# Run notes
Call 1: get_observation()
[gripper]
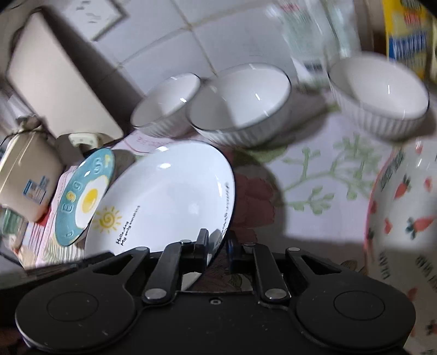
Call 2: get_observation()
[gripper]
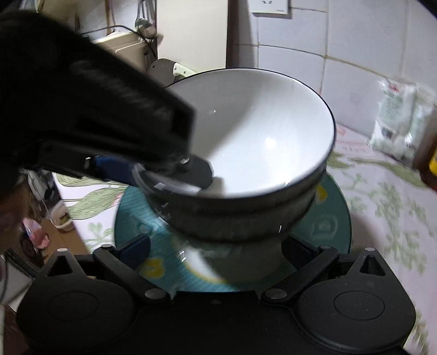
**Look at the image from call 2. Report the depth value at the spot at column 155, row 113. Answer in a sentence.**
The estimated depth of the spot at column 155, row 113 from the camera is 2.4 inches.

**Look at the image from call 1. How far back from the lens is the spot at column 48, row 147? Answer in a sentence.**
The depth of the spot at column 48, row 147 is 17.3 inches.

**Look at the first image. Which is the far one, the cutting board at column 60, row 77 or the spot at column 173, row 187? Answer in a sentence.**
Checking the cutting board at column 60, row 77 against the spot at column 173, row 187, the farther from the camera turns out to be the cutting board at column 60, row 77.

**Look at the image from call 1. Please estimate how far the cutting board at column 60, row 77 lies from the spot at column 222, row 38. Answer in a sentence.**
The estimated distance from the spot at column 222, row 38 to the cutting board at column 60, row 77 is 12.2 inches.

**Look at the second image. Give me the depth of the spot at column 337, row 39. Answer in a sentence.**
The image puts the spot at column 337, row 39 at a depth of 9.3 inches.

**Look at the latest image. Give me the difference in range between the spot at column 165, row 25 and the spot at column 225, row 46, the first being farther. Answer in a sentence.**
Taking the spot at column 225, row 46 as the reference, the spot at column 165, row 25 is farther away by 2.4 inches.

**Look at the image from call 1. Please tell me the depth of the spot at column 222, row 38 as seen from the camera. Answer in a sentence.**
Along the camera's viewing axis, the spot at column 222, row 38 is 9.1 inches out.

